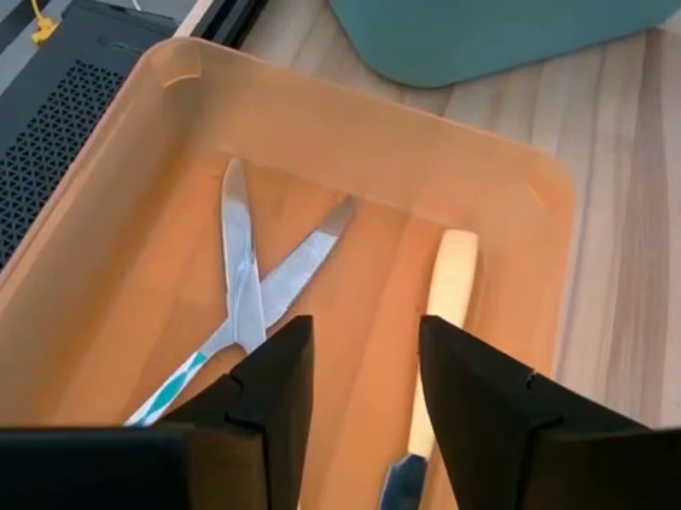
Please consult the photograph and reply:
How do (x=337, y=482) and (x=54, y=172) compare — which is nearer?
(x=337, y=482)

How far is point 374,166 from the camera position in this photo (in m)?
0.228

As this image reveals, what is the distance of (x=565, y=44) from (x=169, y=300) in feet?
0.917

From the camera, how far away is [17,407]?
17.2 cm

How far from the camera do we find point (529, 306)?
0.192 m

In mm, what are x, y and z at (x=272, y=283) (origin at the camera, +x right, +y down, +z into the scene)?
(-33, 14, 223)

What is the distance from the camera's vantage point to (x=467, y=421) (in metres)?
0.078

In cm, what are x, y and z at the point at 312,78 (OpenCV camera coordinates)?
(-1.2, -7.5, 19.6)

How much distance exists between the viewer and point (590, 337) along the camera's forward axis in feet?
0.774

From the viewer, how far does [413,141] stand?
0.676 ft

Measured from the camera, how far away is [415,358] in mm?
221

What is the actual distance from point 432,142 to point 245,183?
0.330 feet

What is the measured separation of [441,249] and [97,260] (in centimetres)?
16.3

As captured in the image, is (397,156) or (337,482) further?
(397,156)

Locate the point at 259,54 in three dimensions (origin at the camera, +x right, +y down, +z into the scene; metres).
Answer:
(-0.050, -0.123, 0.282)

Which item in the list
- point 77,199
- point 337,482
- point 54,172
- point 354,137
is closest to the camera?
point 77,199

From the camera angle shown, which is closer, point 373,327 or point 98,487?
point 98,487

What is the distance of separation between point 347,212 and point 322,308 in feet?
0.179

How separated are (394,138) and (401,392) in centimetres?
11.7

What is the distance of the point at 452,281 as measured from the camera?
0.230 m

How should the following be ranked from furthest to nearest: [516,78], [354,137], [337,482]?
[516,78] > [354,137] > [337,482]

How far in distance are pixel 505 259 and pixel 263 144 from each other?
137 millimetres

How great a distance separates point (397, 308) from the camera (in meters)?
0.229
